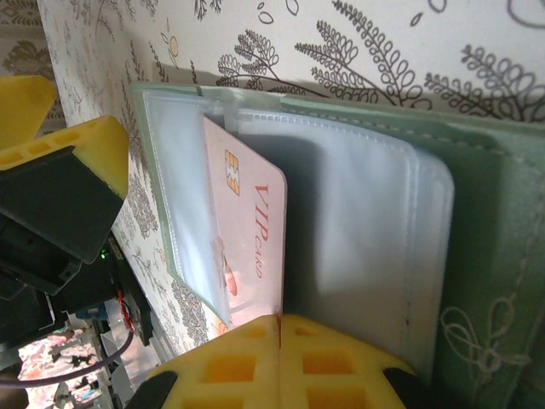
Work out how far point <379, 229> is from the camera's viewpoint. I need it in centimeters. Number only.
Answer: 6.4
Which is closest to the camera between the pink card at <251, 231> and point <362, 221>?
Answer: point <362, 221>
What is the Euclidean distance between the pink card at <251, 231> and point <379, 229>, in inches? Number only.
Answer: 1.6
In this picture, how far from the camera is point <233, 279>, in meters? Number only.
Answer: 0.118
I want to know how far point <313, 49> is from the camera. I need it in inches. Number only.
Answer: 2.9
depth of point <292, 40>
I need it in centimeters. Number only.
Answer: 7.7
